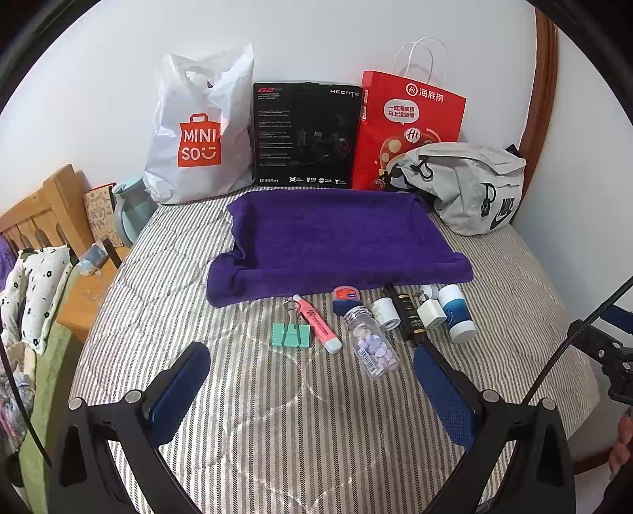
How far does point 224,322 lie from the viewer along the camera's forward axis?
0.282 metres

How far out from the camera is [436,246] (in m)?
0.371

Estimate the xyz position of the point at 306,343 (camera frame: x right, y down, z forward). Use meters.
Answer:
(-0.007, 0.078, 0.263)

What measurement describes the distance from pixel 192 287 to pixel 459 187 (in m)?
0.491

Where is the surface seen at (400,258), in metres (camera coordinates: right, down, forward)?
(0.139, -0.024, 0.367)

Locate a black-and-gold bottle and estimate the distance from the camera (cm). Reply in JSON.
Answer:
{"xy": [412, 318], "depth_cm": 28.4}

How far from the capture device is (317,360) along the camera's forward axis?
0.837 feet

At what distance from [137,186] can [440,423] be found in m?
0.693

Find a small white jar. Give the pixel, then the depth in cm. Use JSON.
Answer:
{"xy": [385, 311], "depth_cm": 27.3}

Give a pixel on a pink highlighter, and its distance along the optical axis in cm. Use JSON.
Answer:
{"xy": [319, 323], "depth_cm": 27.5}

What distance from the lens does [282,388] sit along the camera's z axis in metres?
0.229

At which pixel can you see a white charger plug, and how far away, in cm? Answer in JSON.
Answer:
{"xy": [431, 314], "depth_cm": 27.3}

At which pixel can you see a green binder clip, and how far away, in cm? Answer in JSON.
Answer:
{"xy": [292, 334], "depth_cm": 26.8}

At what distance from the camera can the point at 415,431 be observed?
19.6 cm

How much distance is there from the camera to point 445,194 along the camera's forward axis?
0.395 meters

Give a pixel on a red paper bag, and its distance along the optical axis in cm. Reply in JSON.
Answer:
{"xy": [412, 118], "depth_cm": 37.8}

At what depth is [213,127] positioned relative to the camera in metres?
0.346

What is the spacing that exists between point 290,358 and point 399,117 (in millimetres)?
460

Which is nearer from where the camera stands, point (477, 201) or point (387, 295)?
point (387, 295)

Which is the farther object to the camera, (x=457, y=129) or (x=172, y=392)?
(x=457, y=129)

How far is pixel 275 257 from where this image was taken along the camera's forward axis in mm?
353

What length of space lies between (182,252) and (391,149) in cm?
43.9

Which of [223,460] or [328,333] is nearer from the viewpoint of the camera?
[223,460]
